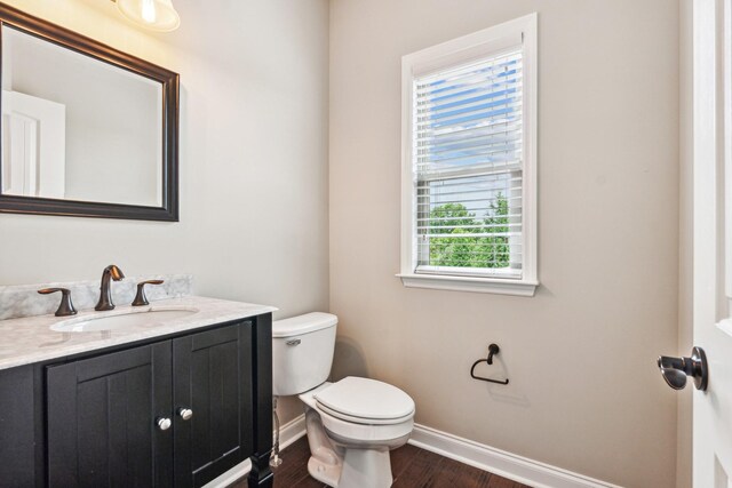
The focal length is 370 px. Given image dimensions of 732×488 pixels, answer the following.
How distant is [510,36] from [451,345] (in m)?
1.56

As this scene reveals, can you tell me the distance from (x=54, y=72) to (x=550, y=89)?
1.94 meters

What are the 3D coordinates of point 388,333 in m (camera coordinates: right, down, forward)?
(0.13, 0.52, 2.14)

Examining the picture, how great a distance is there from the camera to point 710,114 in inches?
22.4

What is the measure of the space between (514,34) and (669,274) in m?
1.25

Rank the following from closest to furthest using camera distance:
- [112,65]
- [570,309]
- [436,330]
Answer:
[112,65] < [570,309] < [436,330]

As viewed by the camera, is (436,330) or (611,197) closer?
(611,197)

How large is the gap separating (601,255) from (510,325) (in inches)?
19.8

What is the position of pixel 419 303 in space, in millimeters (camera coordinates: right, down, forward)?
(295, 330, 2029)

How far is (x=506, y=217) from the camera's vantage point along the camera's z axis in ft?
5.88

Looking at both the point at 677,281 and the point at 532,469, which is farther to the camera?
the point at 532,469

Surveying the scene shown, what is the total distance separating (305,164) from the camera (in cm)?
219

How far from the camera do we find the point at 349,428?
153 centimetres

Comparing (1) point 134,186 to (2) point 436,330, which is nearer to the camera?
(1) point 134,186

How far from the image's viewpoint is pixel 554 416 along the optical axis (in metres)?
1.66

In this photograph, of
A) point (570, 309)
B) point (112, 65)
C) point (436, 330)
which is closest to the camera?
point (112, 65)

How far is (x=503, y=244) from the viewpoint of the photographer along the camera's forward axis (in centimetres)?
180

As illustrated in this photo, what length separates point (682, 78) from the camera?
4.42ft

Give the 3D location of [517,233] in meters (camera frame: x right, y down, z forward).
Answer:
(0.73, -0.05, 1.76)

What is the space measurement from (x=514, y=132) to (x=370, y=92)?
89 centimetres

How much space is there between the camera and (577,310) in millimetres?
1609

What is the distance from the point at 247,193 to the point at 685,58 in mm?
1855

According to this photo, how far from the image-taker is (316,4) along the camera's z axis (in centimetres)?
225
